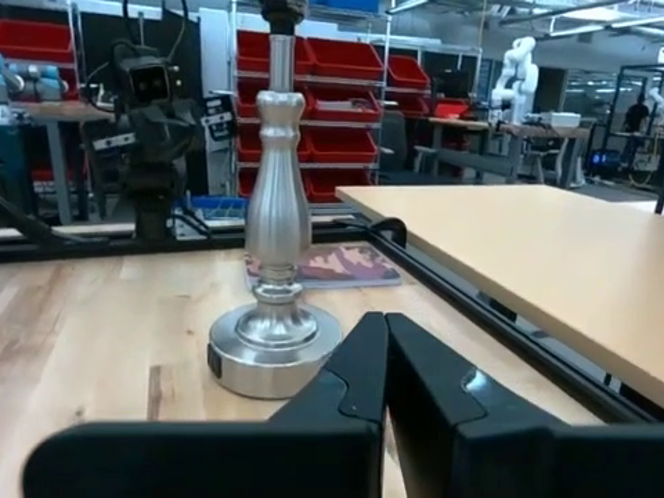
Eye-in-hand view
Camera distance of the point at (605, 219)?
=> 100.3 cm
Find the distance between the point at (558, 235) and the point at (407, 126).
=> 360.8 cm
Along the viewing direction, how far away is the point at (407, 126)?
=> 425.0 cm
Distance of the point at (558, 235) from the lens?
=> 84.1 cm
